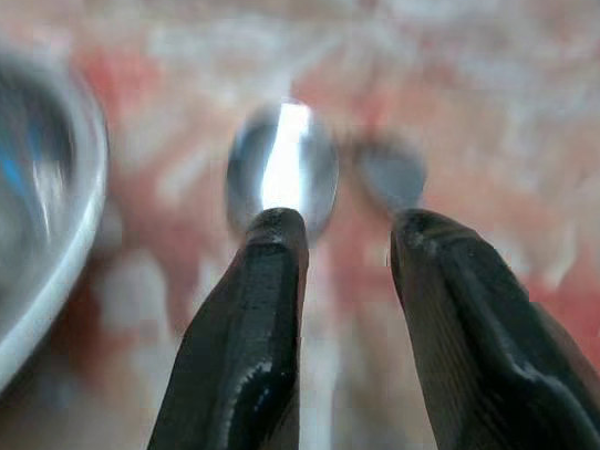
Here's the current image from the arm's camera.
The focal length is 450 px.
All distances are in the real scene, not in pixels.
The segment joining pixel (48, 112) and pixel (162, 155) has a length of 52 millimetres.
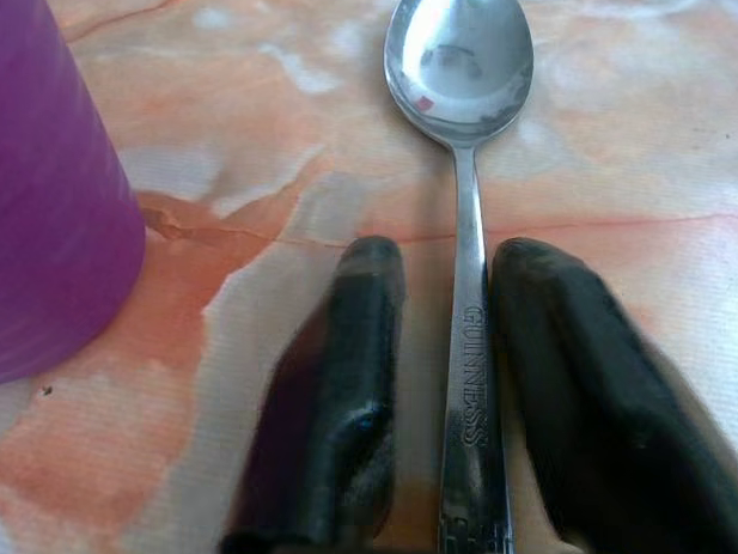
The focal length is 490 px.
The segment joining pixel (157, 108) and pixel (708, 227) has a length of 153 millimetres.
